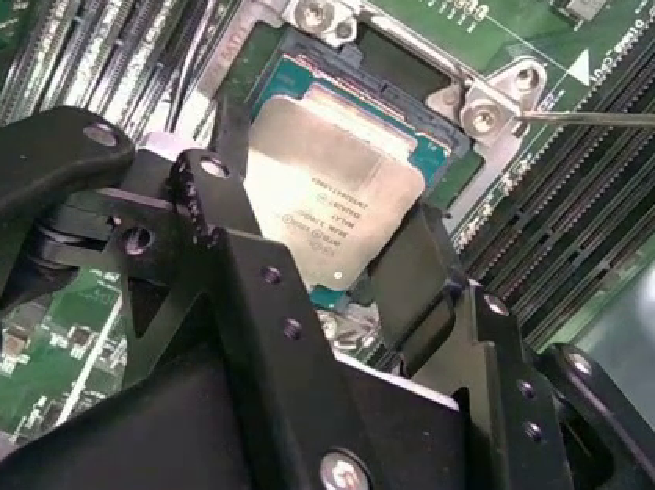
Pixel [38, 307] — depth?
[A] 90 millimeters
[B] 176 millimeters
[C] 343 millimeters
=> [B] 176 millimeters
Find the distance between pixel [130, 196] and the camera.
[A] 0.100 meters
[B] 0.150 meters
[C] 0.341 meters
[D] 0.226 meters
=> [A] 0.100 meters
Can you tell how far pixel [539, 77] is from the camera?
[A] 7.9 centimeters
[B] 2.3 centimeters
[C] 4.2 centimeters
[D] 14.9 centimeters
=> [D] 14.9 centimeters
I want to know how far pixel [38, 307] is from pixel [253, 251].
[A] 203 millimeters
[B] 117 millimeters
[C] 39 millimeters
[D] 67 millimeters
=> [B] 117 millimeters
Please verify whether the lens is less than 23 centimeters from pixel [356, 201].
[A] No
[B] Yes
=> [B] Yes
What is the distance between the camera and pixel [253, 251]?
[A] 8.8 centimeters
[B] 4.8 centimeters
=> [A] 8.8 centimeters
